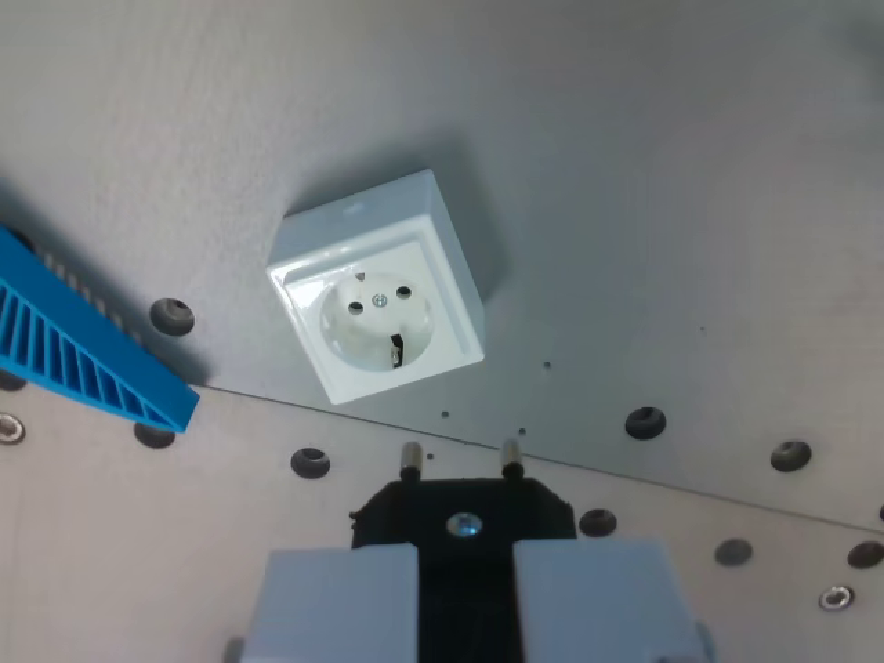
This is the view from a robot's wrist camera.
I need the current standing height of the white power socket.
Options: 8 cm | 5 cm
5 cm

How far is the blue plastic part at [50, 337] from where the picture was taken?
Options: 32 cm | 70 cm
32 cm

